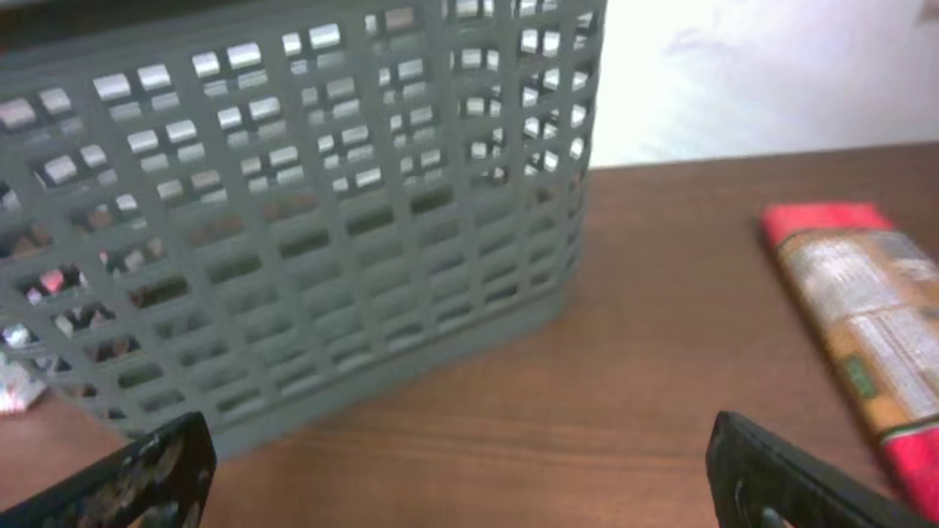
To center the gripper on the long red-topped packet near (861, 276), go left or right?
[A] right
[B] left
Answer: A
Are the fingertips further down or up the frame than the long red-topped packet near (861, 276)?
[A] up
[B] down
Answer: B
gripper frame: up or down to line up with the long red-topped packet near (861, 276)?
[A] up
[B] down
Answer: B
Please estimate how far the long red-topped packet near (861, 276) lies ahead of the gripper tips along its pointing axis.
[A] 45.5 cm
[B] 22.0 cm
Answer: B
